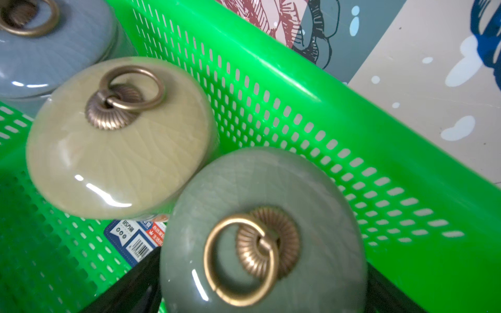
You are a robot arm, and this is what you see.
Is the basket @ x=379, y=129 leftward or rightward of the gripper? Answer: Right.
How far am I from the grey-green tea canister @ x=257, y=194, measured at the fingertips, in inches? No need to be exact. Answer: 2 inches from the fingertips.
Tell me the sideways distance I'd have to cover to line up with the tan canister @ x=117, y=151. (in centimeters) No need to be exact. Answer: 5 centimeters to the left to line up with the tan canister @ x=117, y=151.
